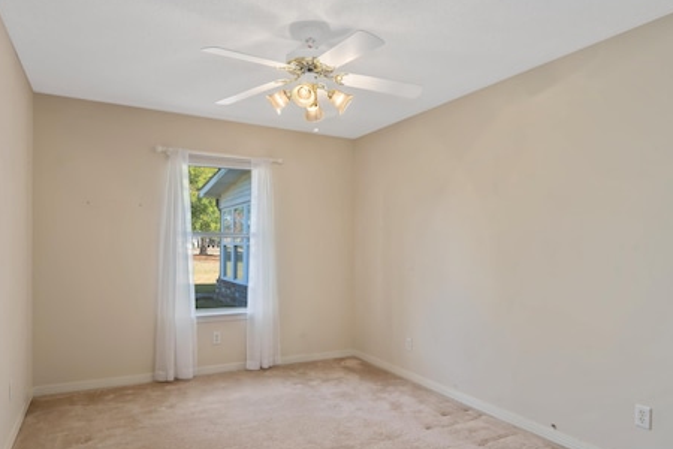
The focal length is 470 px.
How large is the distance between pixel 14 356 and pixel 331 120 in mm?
3168

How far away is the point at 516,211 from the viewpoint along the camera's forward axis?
336 centimetres

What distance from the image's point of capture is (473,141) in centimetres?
373

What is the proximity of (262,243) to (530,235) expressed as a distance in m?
2.47

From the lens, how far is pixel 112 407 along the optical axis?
11.2 ft

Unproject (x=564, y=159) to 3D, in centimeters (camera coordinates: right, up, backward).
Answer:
(144, 40, -305)

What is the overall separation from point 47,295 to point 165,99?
1887 millimetres

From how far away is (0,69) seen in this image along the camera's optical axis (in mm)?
2487

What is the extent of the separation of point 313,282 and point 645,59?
11.1ft

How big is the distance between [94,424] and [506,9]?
3.58 m

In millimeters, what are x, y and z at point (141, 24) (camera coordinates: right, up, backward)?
(-1065, 1081, -2579)

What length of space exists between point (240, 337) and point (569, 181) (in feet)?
10.5

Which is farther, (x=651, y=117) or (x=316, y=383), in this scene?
(x=316, y=383)

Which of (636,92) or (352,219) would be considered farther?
(352,219)

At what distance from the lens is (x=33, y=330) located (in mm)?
3670

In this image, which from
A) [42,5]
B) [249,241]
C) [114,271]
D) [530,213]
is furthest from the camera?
[249,241]

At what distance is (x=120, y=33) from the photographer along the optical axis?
269cm

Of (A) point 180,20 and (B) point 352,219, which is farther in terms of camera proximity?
(B) point 352,219

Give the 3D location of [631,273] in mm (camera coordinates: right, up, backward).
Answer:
(1643, -277, -2658)

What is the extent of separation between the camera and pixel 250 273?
466 centimetres

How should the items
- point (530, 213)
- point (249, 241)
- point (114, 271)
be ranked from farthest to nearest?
point (249, 241) → point (114, 271) → point (530, 213)

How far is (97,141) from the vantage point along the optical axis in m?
3.99

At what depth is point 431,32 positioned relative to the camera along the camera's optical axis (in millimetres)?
2694
